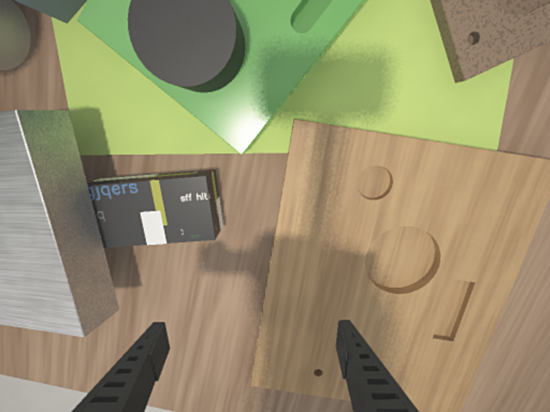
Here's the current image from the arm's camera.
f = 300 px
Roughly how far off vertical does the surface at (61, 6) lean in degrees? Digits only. 0
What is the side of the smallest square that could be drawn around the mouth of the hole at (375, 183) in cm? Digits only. 2.3
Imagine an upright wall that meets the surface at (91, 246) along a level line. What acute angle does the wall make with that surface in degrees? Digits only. 14
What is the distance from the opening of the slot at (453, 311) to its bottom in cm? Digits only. 0.5
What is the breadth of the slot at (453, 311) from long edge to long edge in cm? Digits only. 1.6
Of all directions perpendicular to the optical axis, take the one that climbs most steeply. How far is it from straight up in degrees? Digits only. 74
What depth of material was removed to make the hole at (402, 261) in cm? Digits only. 0.9
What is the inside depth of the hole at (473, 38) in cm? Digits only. 0.6
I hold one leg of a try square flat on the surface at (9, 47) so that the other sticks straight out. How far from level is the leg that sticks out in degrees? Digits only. 7
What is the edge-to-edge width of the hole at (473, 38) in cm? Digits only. 0.7
